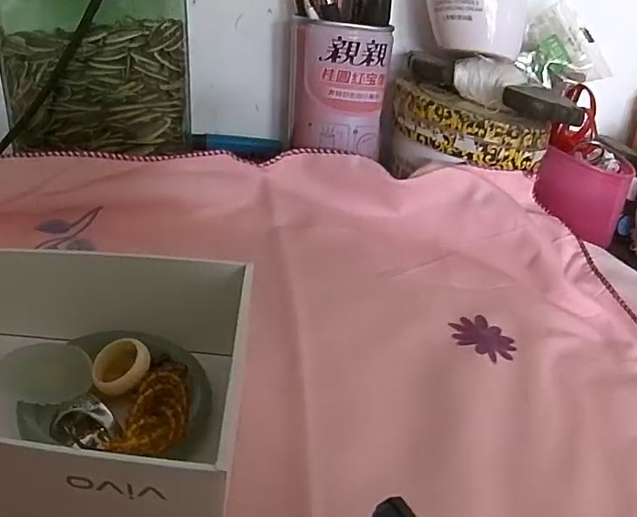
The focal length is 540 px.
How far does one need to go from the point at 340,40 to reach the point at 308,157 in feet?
0.246

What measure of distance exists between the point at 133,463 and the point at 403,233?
236 mm

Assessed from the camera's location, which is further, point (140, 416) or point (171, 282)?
point (171, 282)

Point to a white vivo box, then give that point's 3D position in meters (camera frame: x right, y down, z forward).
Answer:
[11,468], at (-0.078, 0.054, 0.113)

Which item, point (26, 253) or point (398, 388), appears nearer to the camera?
point (26, 253)

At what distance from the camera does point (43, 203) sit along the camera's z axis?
0.261 metres

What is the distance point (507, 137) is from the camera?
29.9cm

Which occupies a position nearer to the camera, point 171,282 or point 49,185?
point 171,282

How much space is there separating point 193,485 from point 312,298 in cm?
14.3

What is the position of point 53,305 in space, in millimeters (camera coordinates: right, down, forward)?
(-106, 17, 196)

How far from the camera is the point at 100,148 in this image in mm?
287

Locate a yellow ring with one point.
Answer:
[125, 364]

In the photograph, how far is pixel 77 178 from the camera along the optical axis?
0.263 metres

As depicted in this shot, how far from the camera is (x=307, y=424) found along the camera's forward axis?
187 millimetres

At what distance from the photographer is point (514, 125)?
11.69 inches

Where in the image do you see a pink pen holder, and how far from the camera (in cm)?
(342, 85), 31.6 cm

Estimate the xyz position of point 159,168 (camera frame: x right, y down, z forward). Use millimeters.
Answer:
(-86, -52, 287)

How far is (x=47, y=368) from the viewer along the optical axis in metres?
0.168

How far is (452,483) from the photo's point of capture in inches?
6.85

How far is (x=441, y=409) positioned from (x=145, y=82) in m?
0.224
